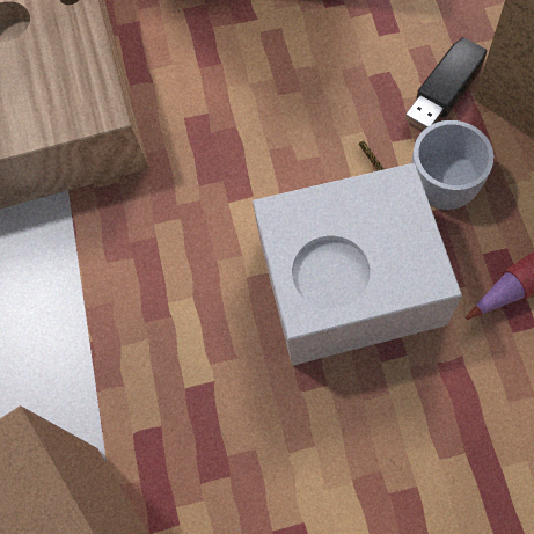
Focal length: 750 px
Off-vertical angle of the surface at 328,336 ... 0 deg
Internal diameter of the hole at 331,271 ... 0.03 m
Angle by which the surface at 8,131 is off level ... 0 deg
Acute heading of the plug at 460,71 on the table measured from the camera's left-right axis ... 54 deg
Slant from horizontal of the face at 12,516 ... 0 deg
